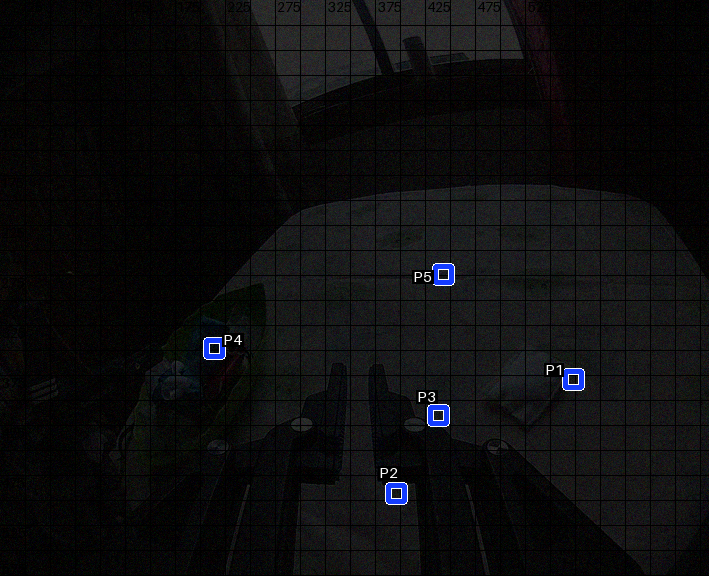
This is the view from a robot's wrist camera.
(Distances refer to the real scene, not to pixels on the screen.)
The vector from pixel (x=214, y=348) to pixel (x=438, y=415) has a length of 20.1 centimeters.
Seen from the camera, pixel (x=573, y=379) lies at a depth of 15.4 centimeters.
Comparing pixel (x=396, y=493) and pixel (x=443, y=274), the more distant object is pixel (x=443, y=274).
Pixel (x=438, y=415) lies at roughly 18.0 centimeters from the camera.
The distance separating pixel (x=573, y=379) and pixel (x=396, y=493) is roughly 15.6 centimeters.
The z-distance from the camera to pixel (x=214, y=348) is 22.7 centimeters.
